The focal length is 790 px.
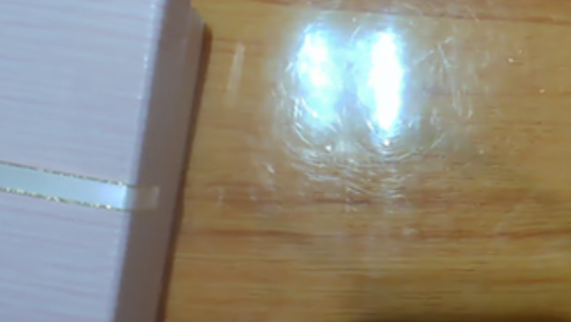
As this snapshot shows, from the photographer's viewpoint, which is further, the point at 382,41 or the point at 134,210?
the point at 382,41

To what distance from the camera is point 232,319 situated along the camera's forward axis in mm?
350

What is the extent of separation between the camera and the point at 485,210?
340 millimetres

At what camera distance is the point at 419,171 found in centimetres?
34.4

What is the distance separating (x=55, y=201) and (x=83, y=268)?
0.025 m

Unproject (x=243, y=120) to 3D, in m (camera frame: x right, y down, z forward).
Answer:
(-0.018, -0.018, 0.353)

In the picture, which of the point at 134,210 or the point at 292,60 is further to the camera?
the point at 292,60

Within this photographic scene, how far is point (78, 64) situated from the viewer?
0.285 m

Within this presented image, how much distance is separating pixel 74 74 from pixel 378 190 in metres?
0.135

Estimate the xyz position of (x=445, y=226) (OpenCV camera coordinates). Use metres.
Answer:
(0.070, 0.028, 0.342)

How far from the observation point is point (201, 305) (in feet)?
1.154

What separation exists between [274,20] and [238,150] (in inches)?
2.34

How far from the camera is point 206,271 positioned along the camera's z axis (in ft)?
1.155

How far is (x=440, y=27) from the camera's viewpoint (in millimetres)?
345

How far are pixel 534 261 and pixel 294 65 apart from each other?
0.445ft

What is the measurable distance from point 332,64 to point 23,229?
144 mm

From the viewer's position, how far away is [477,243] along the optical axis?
34.0 centimetres

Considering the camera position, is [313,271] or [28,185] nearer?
[28,185]

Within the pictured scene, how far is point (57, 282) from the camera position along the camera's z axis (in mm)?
284

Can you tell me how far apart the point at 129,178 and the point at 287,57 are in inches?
4.02

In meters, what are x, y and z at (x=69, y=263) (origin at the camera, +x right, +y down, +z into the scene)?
(-0.074, 0.035, 0.284)
